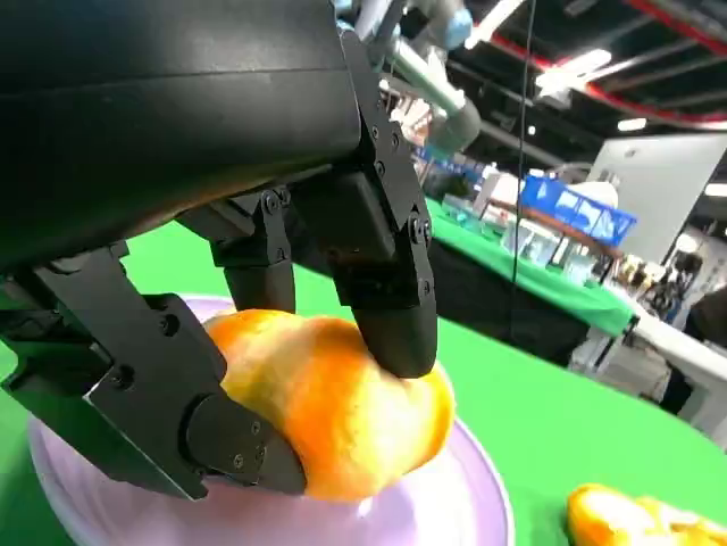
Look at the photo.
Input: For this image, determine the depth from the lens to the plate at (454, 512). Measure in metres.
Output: Its depth is about 0.197 metres.
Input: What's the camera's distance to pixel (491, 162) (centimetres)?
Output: Close to 583.0 centimetres.
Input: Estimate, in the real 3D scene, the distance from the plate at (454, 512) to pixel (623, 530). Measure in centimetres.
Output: I get 8.0 centimetres.
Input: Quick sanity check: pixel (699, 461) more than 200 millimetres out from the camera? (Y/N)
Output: Y.
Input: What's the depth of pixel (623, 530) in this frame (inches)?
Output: I'd say 8.0 inches.
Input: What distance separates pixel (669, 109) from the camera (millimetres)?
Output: Roughly 5620 millimetres from the viewpoint.
